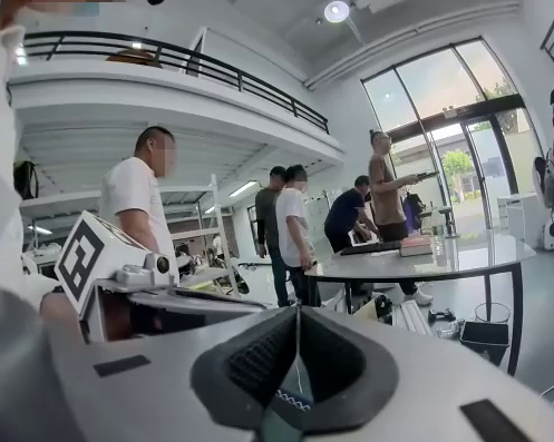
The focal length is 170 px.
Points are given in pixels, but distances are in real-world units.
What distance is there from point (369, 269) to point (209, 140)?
301.1 cm

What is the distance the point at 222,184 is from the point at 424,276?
15.603ft

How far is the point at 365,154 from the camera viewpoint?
12.102 feet

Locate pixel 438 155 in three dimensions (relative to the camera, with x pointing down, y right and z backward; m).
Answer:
(-1.520, 3.566, -2.649)

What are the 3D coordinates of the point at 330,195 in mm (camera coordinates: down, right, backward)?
(-700, 1433, -4362)

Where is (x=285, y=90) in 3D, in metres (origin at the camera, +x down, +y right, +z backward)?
(-3.204, 0.149, -3.556)

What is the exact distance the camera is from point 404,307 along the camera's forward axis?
118.0 cm

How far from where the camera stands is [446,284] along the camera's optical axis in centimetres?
136.0

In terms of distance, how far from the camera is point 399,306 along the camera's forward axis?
1230mm

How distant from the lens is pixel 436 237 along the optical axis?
0.712 meters

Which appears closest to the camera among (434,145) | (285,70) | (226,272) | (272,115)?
(226,272)

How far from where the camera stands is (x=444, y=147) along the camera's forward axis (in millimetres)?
2533

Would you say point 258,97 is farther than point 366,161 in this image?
No

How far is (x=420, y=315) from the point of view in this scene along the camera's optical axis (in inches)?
38.64

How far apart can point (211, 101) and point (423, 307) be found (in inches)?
129.22

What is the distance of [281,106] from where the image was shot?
313.9 centimetres

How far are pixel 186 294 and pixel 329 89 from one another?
579.5 centimetres

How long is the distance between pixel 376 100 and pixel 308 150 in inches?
103.17

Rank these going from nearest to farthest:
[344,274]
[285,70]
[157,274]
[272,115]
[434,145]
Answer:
[157,274] < [344,274] < [272,115] < [434,145] < [285,70]

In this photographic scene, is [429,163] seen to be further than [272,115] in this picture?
Yes

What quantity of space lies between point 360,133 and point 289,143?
2303 millimetres

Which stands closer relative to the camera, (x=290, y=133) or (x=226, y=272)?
(x=226, y=272)

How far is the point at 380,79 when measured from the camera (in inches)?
125.66
